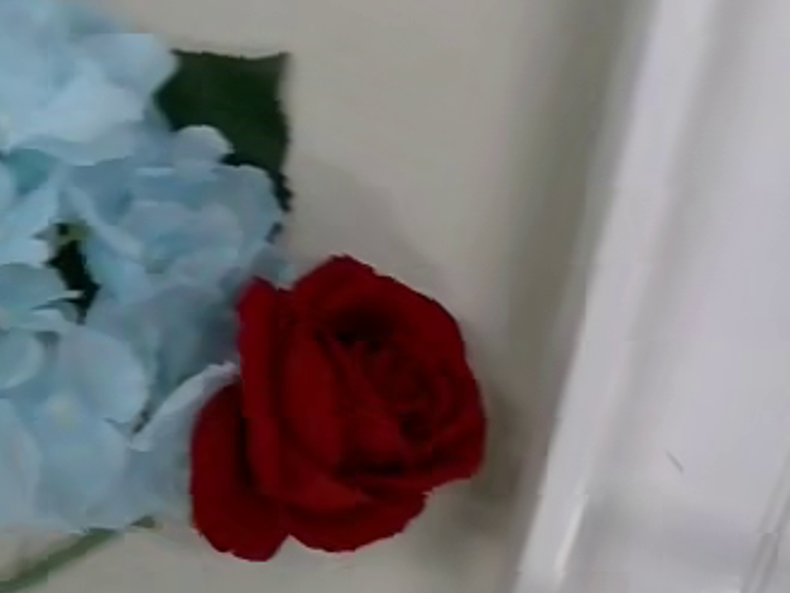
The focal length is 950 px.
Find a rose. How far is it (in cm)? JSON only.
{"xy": [346, 402], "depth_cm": 24.8}
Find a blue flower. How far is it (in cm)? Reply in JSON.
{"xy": [3, 61], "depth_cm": 23.4}
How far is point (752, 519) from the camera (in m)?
0.275
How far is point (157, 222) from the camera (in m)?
0.262
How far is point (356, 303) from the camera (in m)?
0.261
